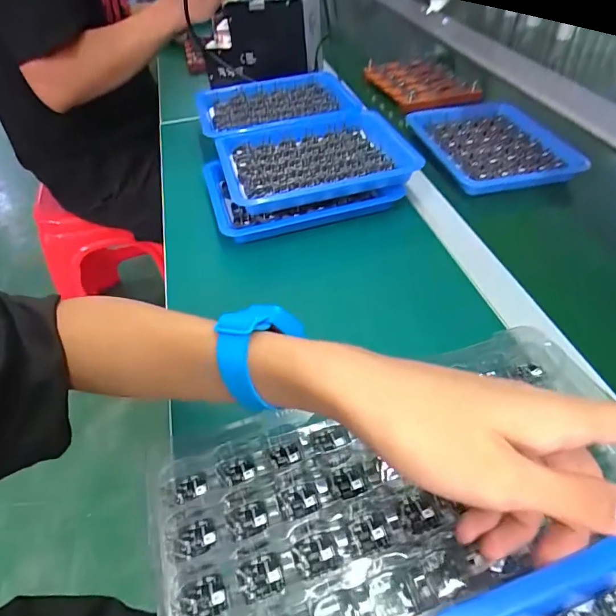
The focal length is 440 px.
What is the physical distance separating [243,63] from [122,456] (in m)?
0.87

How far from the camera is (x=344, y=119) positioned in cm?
53.4

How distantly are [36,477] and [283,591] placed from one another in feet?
3.21

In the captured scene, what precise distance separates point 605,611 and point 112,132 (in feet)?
2.95

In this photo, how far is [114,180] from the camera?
2.913ft

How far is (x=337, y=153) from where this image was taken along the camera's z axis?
52.2 cm

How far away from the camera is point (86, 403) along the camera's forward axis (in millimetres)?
1050

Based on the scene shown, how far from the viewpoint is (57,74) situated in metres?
0.70

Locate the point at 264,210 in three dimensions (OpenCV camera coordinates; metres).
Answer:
(-0.046, -0.104, 0.463)

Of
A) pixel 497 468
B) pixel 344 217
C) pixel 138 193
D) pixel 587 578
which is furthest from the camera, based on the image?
pixel 138 193

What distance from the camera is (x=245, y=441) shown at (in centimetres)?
29.5

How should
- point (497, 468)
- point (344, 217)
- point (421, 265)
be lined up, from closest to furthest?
point (497, 468)
point (344, 217)
point (421, 265)

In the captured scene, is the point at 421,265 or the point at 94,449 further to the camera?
the point at 94,449

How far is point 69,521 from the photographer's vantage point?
36.94 inches

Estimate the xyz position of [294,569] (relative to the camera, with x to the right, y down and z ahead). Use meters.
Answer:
(-0.008, 0.149, 0.249)

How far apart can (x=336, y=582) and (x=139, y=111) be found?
760 millimetres

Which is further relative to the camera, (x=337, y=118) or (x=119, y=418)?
(x=119, y=418)

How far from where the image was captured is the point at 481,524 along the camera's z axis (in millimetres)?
216

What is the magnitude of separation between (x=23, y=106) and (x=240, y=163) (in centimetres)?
47.6

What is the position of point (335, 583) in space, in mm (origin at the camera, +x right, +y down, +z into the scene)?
(15, 154, 243)

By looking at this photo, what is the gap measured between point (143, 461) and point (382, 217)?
2.739ft

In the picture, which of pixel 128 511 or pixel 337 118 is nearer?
pixel 337 118

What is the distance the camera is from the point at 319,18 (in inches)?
26.56
